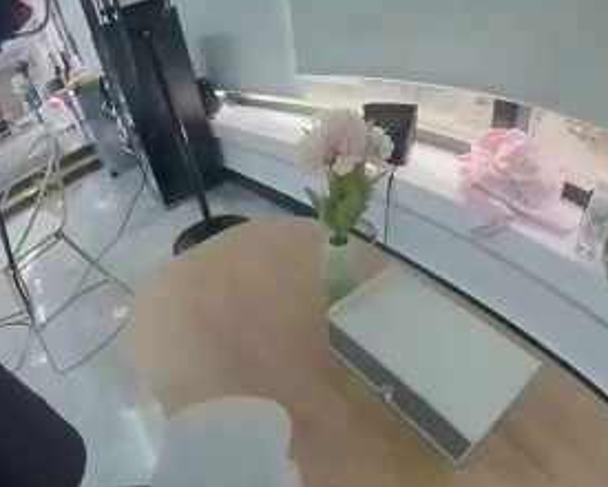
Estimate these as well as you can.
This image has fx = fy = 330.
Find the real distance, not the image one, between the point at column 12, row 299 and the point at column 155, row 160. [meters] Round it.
1.16m.
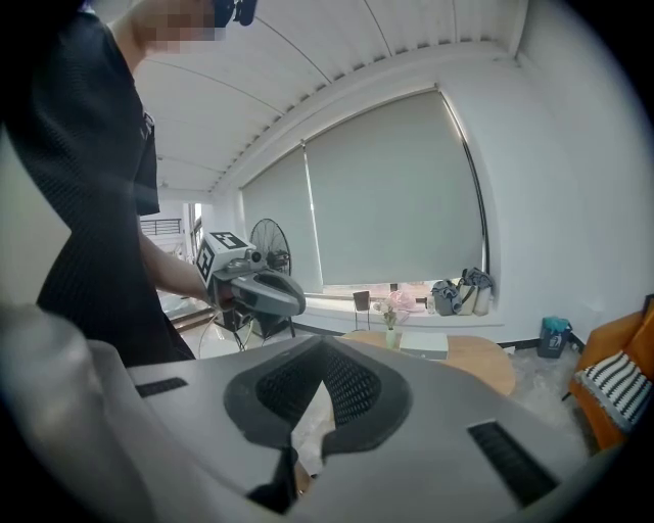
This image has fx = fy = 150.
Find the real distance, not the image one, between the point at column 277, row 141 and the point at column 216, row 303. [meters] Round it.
2.44m.
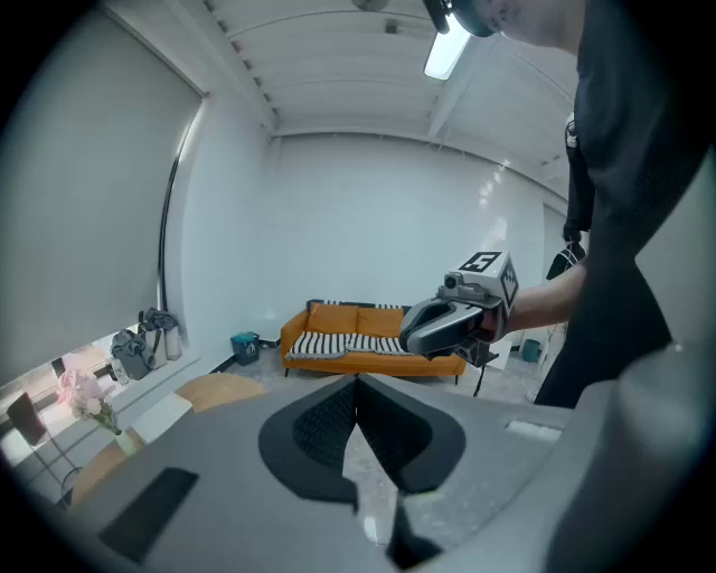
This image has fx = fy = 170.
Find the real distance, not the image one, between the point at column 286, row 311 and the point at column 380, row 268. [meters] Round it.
1.27m.
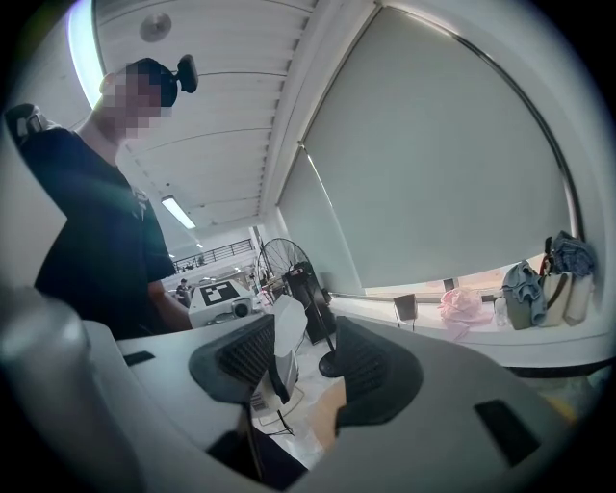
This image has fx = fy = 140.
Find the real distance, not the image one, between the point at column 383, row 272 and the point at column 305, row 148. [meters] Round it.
1.74m.
